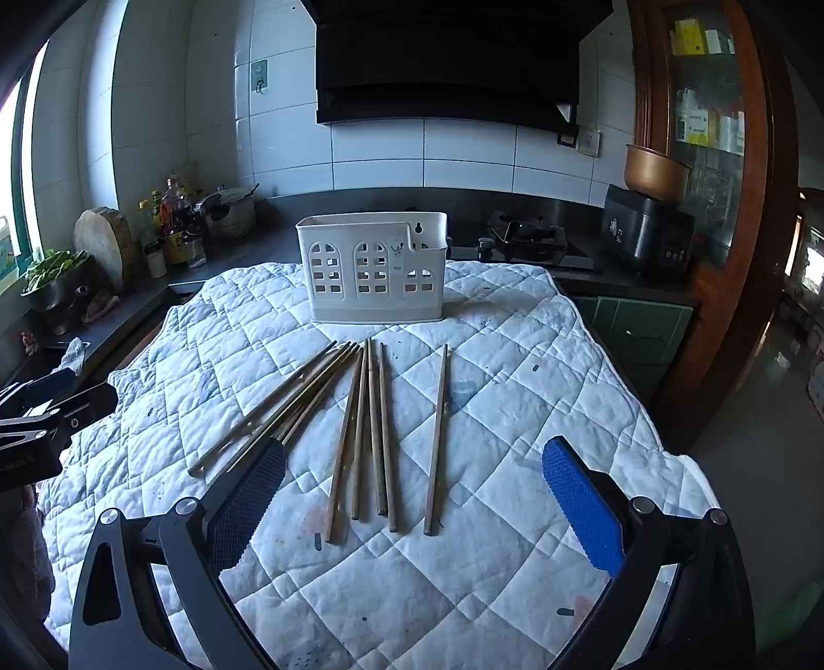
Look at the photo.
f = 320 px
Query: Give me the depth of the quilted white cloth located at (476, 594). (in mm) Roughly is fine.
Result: roughly 164 mm
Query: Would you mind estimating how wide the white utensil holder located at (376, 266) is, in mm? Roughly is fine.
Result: roughly 187 mm
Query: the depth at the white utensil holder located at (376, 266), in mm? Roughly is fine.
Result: roughly 393 mm
